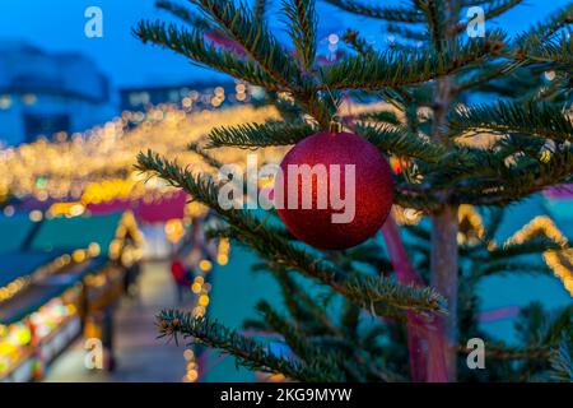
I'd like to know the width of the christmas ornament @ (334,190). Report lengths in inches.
3.8
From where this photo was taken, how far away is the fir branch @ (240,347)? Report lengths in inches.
33.3
